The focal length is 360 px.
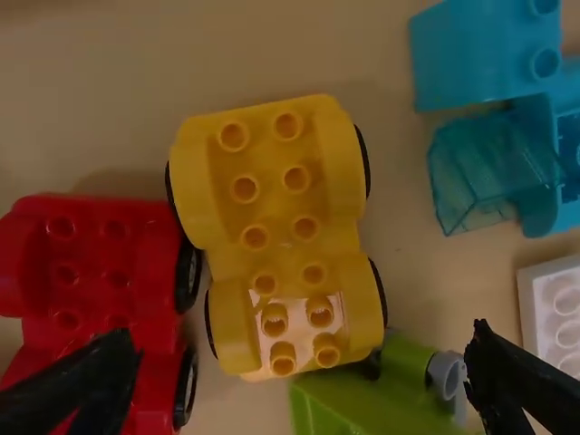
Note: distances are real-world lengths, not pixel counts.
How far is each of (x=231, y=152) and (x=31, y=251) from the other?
0.068 meters

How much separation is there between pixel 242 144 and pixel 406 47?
0.071m

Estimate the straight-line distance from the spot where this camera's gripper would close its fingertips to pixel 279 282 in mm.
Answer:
28

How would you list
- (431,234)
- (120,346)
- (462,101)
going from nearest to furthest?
(120,346), (462,101), (431,234)

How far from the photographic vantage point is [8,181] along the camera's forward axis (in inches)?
4.98

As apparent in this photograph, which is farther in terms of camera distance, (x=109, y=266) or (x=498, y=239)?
(x=498, y=239)

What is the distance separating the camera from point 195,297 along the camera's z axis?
0.130 m

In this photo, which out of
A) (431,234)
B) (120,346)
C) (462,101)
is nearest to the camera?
(120,346)

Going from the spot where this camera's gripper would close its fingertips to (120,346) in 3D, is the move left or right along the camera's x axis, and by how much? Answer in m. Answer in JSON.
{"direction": "left", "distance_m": 0.044}

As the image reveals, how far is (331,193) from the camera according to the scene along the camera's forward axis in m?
0.106

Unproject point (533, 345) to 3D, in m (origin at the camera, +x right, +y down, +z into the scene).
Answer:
(0.103, 0.055, 0.153)

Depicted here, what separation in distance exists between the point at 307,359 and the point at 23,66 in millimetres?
140

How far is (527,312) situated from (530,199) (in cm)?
5.1

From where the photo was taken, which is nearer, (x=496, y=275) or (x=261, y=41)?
(x=261, y=41)

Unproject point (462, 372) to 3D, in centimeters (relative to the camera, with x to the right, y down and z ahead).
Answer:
(5.9, 5.4, 12.6)

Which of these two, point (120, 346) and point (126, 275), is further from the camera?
point (126, 275)

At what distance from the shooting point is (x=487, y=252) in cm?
14.8

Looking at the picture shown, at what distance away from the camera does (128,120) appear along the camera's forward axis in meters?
0.125

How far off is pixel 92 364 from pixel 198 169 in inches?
2.16

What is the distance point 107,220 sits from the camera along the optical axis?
0.112 m

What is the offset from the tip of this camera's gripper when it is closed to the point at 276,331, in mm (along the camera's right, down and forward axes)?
(-8, 4, 27)

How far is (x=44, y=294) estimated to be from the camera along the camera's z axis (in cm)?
11.2

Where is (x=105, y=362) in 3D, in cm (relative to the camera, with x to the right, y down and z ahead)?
(-4.4, 3.3, 8.0)

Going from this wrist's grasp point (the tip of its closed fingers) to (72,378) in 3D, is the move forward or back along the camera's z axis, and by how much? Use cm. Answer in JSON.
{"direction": "back", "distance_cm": 2.6}

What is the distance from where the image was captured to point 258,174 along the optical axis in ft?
0.356

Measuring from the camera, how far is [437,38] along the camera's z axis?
0.114m

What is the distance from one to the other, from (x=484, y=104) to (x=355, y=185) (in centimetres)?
6.8
